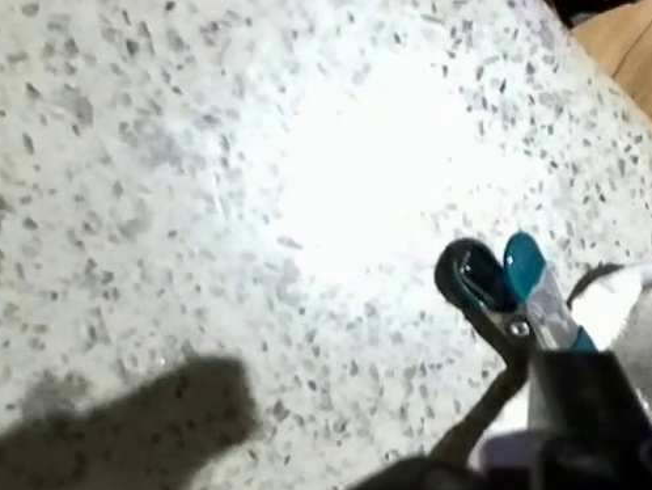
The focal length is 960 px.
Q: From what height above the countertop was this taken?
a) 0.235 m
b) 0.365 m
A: a)
